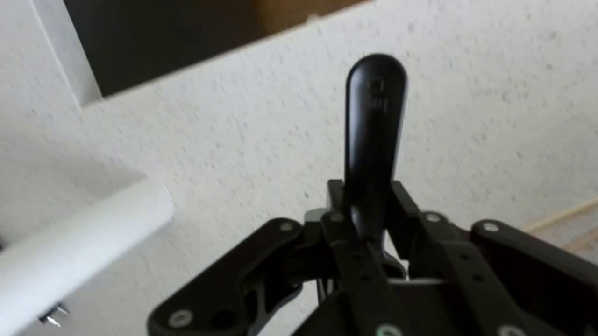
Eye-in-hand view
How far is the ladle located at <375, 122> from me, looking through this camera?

5.5in.

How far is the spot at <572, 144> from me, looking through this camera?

10.0in.

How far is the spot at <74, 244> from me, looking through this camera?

9.4in.

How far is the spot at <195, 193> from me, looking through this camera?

13.1in.

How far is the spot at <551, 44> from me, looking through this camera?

9.3in.

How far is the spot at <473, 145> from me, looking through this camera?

10.5in.

